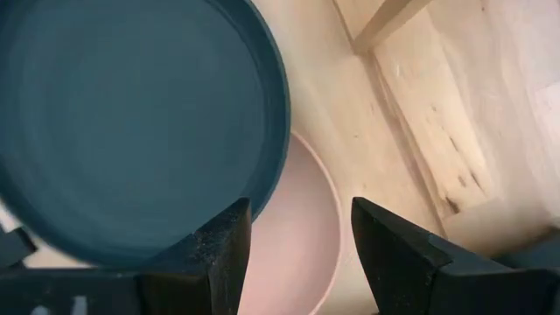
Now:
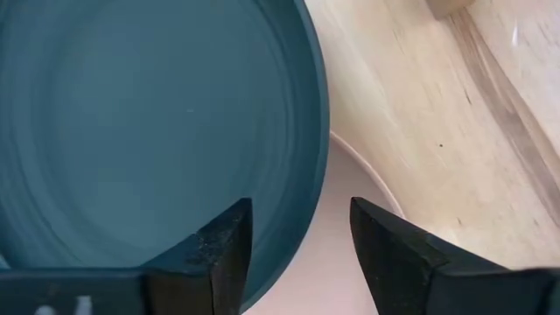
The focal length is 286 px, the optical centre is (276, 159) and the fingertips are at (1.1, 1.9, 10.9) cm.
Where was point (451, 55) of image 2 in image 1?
[362, 79]
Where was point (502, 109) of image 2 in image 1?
[390, 115]
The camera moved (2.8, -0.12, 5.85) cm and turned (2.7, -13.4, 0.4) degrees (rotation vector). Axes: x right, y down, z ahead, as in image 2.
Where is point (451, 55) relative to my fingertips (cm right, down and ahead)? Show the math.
In image 1: (362, 79)
Lens distortion: small
Without the rotation = (362, 79) rotated by (-2.7, 13.4, -0.4) degrees = (440, 85)
Shift in y = 85 − 55 = 30 px
Pixels from centre = 85 − 159 = -74 px
Depth = (focal length × move down − pixels from centre × move ahead) / shift = (286 × (-0.12) − (-74) × 5.85) / 30 = (-34.32 − (-432.9)) / 30 = 398.58 / 30 = 13.3 cm
Right of the camera = (x − centre x) × depth / focal length = (451 − 276) × 13.3 / 286 = 8.1 cm
Down from the camera = (y − centre y) × depth / focal length = (55 − 159) × 13.3 / 286 = -4.8 cm
Offset = (right, down, depth) − fingertips = (8.1, -4.8, 13.3) − (1.1, 1.9, 10.9) = (7.0, -6.7, 2.4) cm
Would closing now pinch that exact spot? no
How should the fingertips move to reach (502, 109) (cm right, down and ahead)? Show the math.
In image 1: (390, 115)
Lens distortion: small, but the point shifts too little to triangulate reliably
Estimated depth ≈ 13.1 cm
Right of the camera = (x − centre x) × depth / focal length = (502 − 276) × 13.1 / 286 = 10.4 cm
Down from the camera = (y − centre y) × depth / focal length = (109 − 159) × 13.1 / 286 = -2.3 cm
Offset = (right, down, depth) − fingertips = (10.4, -2.3, 13.1) − (1.1, 1.9, 10.9) = (9.3, -4.2, 2.2) cm
Would closing now pinch that exact spot? no
